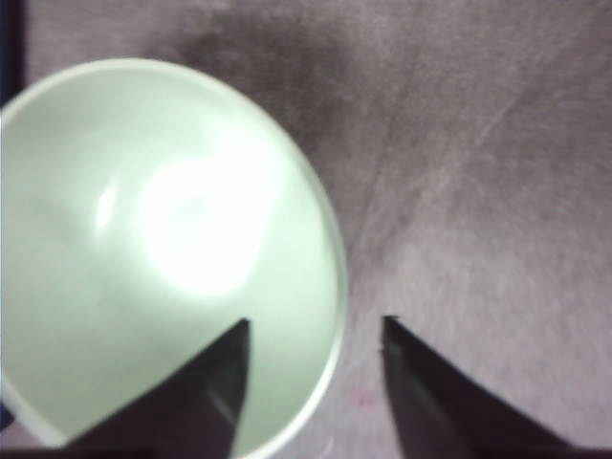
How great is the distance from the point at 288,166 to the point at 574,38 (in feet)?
0.367

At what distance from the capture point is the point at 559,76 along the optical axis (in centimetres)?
15.7

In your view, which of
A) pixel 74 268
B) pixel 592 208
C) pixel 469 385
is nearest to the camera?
pixel 469 385

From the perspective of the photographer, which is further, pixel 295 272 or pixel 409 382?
pixel 295 272

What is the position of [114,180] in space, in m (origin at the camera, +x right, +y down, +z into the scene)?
(-0.086, -0.021, 0.187)

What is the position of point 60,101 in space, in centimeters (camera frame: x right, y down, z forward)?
(-8.6, -4.3, 14.7)

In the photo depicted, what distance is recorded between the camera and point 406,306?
180 millimetres

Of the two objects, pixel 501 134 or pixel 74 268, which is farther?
pixel 74 268

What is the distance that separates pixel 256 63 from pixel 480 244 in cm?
11.4

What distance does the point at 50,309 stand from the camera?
0.598ft

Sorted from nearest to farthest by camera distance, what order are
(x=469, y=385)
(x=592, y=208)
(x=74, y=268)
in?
(x=469, y=385) → (x=592, y=208) → (x=74, y=268)

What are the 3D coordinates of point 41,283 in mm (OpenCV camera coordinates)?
(-114, 23, 182)

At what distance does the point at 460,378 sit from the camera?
0.292 feet

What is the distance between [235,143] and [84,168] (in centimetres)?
6.4

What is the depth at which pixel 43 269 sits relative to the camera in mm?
183

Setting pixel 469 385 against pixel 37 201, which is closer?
pixel 469 385

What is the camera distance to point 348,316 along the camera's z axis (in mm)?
186

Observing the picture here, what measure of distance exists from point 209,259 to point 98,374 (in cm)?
6.5

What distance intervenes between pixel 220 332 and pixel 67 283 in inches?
2.73

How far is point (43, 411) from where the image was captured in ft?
0.524

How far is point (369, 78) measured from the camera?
168mm

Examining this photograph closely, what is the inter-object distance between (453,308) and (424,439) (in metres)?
0.095

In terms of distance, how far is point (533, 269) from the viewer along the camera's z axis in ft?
0.554
